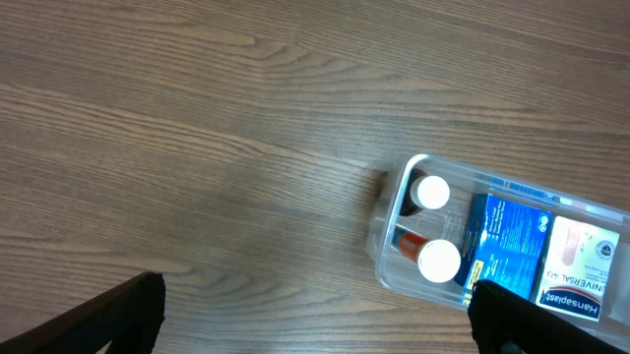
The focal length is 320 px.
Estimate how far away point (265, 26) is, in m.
0.39
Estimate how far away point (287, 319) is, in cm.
38.0
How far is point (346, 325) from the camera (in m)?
0.39
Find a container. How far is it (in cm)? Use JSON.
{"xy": [438, 224], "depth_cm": 39.9}
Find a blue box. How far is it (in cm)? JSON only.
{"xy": [508, 225], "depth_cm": 36.9}
